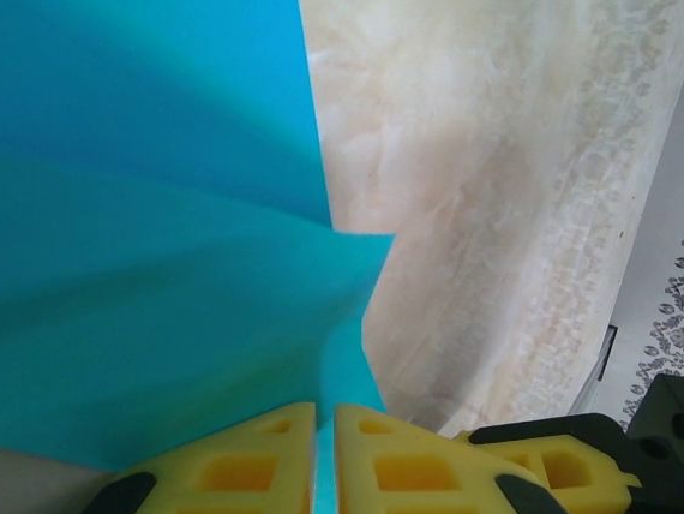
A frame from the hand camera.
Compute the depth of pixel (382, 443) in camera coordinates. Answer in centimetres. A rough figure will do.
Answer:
7
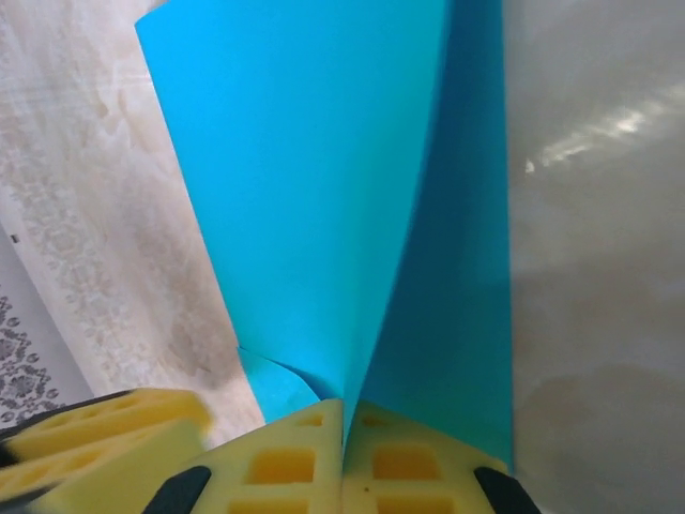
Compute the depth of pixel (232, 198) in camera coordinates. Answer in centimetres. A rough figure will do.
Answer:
11
